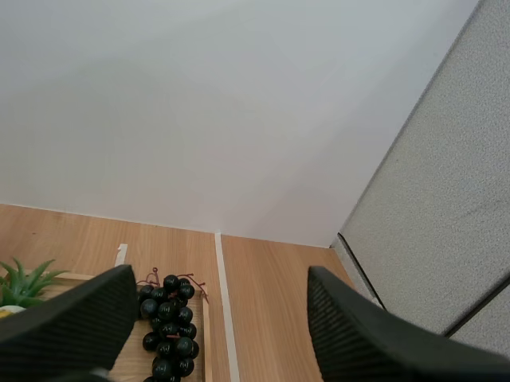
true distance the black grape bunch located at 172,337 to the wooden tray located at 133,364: 59 mm
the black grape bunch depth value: 346 mm
